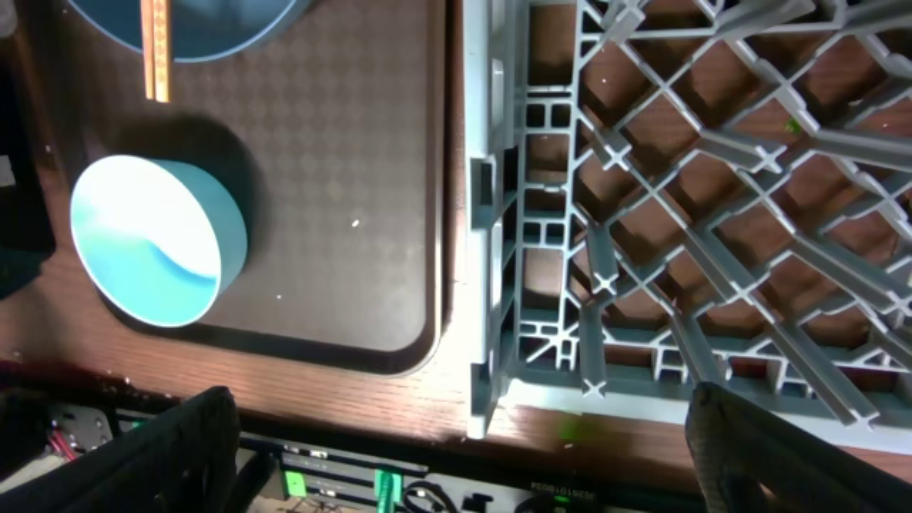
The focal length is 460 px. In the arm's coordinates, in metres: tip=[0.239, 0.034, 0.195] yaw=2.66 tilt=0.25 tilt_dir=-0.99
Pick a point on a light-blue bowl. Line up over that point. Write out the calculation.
Light-blue bowl: at (217, 26)
Where the gripper would land: (525, 219)
Offset right in the image ~ -0.196 m
Offset up in the image ~ 0.111 m
Image right, in the arm's axes = (cos(yaw), sin(yaw)) = (cos(2.66), sin(2.66)) = (-0.886, 0.463)
Image up, in the arm's axes = (-sin(yaw), cos(yaw)) = (-0.463, -0.886)
Move = offset right * image right + offset up * image up = -0.196 * (-0.886, 0.463) + 0.111 * (-0.463, -0.886) = (0.122, -0.189) m
Target = tip + move = (0.239, 0.034) + (0.122, -0.189) = (0.361, -0.155) m
Length of the move = sqrt(0.122**2 + (-0.189)**2) = 0.225 m
Already lined up (within 0.02 m)? 0.225 >= 0.02, so no
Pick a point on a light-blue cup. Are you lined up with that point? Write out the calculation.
Light-blue cup: at (157, 221)
Where the gripper would land: (525, 219)
Offset right in the image ~ -0.277 m
Offset up in the image ~ -0.020 m
Image right, in the arm's axes = (cos(yaw), sin(yaw)) = (cos(2.66), sin(2.66)) = (-0.886, 0.463)
Image up, in the arm's axes = (-sin(yaw), cos(yaw)) = (-0.463, -0.886)
Move = offset right * image right + offset up * image up = -0.277 * (-0.886, 0.463) + (-0.020) * (-0.463, -0.886) = (0.255, -0.111) m
Target = tip + move = (0.239, 0.034) + (0.255, -0.111) = (0.494, -0.077) m
Length of the move = sqrt(0.255**2 + (-0.111)**2) = 0.278 m
Lined up (within 0.02 m)? 0.278 >= 0.02, so no
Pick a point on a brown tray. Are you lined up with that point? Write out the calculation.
Brown tray: at (305, 118)
Where the gripper would land: (525, 219)
Offset right in the image ~ -0.145 m
Offset up in the image ~ 0.056 m
Image right, in the arm's axes = (cos(yaw), sin(yaw)) = (cos(2.66), sin(2.66)) = (-0.886, 0.463)
Image up, in the arm's axes = (-sin(yaw), cos(yaw)) = (-0.463, -0.886)
Move = offset right * image right + offset up * image up = -0.145 * (-0.886, 0.463) + 0.056 * (-0.463, -0.886) = (0.103, -0.117) m
Target = tip + move = (0.239, 0.034) + (0.103, -0.117) = (0.342, -0.083) m
Length of the move = sqrt(0.103**2 + (-0.117)**2) = 0.156 m
Lined up (within 0.02 m)? 0.156 >= 0.02, so no
